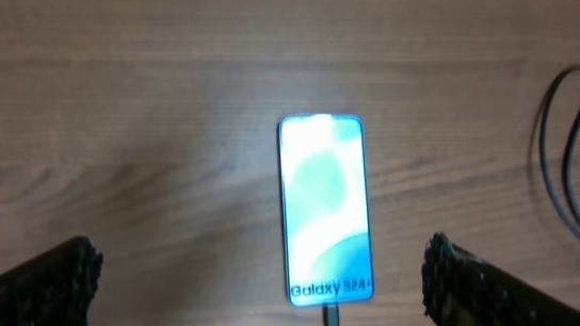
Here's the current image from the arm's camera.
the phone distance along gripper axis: 17.1 cm.
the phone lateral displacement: Right by 5.1 cm.
